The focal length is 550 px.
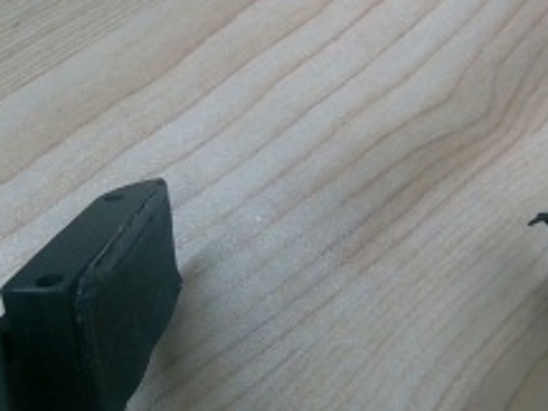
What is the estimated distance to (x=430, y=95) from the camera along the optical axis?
0.413 feet

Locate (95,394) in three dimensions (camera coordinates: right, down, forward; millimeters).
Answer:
(-22, 23, 69)

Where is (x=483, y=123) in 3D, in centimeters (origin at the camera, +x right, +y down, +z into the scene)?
(4.8, -1.9, 12.2)

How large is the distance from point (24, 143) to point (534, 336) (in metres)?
0.115

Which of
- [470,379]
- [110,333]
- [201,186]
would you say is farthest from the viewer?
[201,186]

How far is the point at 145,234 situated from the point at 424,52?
0.275ft

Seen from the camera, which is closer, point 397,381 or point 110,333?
point 110,333

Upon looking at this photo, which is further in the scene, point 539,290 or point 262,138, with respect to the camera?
point 262,138

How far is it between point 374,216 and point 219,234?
0.032 m

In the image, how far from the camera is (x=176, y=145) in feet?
0.410

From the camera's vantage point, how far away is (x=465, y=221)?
0.111 m

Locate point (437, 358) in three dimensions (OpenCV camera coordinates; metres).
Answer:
(0.031, 0.029, 0.100)

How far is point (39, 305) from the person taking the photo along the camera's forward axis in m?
0.066

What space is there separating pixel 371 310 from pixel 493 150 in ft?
0.151

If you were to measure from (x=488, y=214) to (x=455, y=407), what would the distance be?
0.132 feet

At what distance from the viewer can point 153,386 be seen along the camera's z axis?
10.2cm

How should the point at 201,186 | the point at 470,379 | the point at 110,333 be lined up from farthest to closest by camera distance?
the point at 201,186
the point at 470,379
the point at 110,333

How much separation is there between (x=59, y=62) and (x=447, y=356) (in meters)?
0.111

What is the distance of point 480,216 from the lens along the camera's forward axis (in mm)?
112

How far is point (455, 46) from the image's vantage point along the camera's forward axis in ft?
0.432

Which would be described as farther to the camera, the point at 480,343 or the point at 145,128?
the point at 145,128

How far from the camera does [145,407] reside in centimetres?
10.1

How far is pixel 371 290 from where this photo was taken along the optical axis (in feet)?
0.350
